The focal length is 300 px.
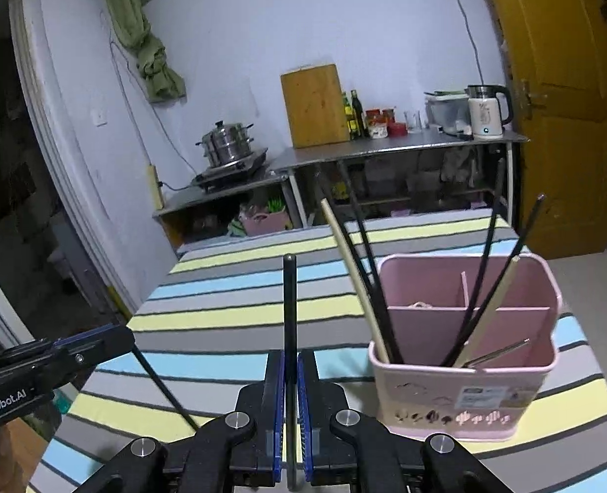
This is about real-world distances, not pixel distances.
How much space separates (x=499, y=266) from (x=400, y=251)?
0.301 meters

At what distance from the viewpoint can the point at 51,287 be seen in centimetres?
253.6

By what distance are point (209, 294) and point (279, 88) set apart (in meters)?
1.380

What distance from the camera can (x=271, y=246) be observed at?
66.5cm

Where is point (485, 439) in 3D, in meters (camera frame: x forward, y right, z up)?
(0.196, 0.171, -0.167)

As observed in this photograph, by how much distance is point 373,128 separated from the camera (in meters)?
1.439

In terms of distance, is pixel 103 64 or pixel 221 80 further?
pixel 221 80

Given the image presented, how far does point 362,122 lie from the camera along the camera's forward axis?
1.495 metres

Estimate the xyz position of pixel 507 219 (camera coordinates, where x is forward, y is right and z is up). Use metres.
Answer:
(1.215, 0.976, 0.158)

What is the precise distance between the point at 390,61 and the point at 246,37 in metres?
0.783

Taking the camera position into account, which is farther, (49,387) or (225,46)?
(225,46)

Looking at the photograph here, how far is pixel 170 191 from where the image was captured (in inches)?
62.73

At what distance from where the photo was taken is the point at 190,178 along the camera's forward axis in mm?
1767

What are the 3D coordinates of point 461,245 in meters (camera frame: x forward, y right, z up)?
(0.485, 0.279, 0.009)

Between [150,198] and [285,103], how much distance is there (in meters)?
0.877

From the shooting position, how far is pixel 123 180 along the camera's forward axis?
4.121 ft

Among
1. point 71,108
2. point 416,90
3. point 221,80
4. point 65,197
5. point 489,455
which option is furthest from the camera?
point 221,80

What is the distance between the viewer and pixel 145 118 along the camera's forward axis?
1427mm

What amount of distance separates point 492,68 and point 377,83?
2.305 ft

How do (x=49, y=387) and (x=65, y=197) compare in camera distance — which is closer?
(x=49, y=387)

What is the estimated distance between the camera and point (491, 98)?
3.188ft

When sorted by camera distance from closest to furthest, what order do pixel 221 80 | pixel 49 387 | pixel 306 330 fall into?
pixel 49 387 → pixel 306 330 → pixel 221 80

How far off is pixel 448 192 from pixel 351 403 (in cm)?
137.7
